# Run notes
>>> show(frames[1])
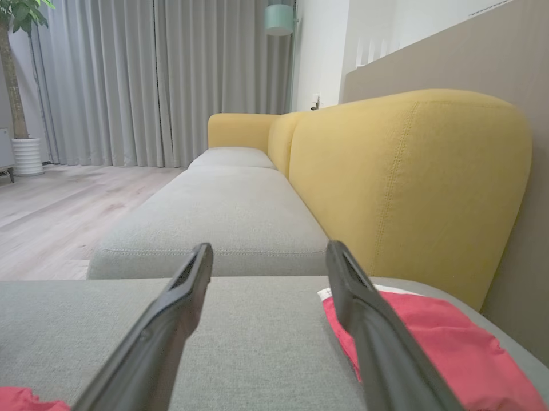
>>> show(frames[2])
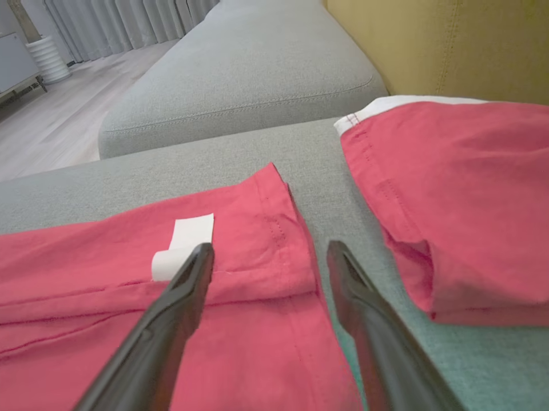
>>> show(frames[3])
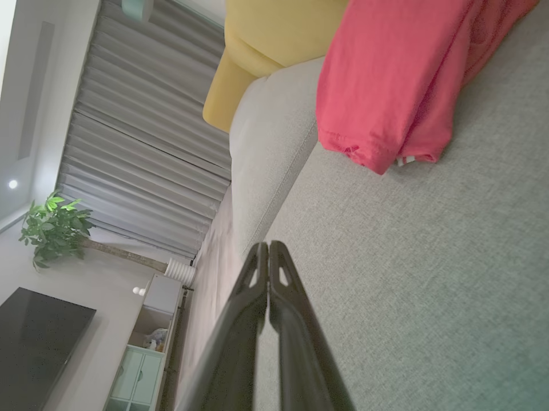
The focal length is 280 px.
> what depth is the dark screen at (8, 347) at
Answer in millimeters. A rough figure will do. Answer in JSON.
{"estimate_mm": 1904}
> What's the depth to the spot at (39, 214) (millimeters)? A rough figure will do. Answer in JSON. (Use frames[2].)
{"estimate_mm": 240}
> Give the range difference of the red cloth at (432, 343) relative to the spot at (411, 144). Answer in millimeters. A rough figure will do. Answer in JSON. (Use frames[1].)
{"estimate_mm": -258}
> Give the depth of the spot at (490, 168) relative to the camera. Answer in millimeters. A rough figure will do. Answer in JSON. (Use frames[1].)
{"estimate_mm": 510}
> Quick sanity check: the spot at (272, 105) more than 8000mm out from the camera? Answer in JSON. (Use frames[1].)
{"estimate": false}
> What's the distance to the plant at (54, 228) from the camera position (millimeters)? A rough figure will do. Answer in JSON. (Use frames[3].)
{"estimate_mm": 2856}
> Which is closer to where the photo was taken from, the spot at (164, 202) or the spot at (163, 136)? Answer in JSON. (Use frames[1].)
{"estimate": "spot at (164, 202)"}
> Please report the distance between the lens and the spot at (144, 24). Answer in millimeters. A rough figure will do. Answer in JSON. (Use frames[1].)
{"estimate_mm": 3186}
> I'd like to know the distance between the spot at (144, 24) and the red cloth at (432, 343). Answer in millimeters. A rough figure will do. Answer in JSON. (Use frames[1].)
{"estimate_mm": 3957}
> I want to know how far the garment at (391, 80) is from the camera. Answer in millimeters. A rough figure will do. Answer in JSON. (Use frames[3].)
{"estimate_mm": 204}
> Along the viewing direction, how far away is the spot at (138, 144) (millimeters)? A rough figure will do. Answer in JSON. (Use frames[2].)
{"estimate_mm": 507}
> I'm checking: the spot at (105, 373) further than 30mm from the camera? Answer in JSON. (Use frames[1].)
{"estimate": true}
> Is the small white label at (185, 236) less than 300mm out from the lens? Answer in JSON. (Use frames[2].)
{"estimate": true}
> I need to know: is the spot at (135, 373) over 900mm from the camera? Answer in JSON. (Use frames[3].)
{"estimate": true}
